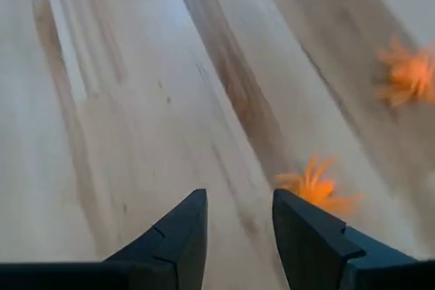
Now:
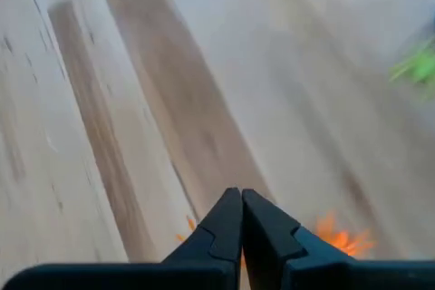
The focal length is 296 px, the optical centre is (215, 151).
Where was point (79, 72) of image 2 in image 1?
out of view
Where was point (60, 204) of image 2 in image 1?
[168, 100]
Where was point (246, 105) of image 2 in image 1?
out of view
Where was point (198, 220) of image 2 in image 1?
[338, 103]
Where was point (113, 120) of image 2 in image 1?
[226, 9]
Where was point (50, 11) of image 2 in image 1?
out of view
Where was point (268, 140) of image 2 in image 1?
[425, 8]
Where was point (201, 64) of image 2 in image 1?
out of view
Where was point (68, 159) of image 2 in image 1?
[175, 54]
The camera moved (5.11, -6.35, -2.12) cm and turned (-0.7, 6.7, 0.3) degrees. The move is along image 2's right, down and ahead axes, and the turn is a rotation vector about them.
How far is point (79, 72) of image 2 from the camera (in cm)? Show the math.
In image 1: out of view, so can't triangulate
Estimated depth: about 20.1 cm
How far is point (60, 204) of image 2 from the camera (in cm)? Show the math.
In image 1: (168, 100)
Lens distortion: small
Corrected for the turn = (168, 100) rotated by (0.7, -6.7, -0.3) degrees = (131, 95)
Disparity in y = 95 - 204 = -109 px
Pixels from centre = 95 - 151 = -56 px
Depth = (focal length * move down - pixels from centre * move ahead) / disparity = (296 * (-6.35) - (-56) * (-2.12)) / (-109) = (-1879.6 - 118.72) / (-109) = -1998.32 / (-109) = 18.3 cm
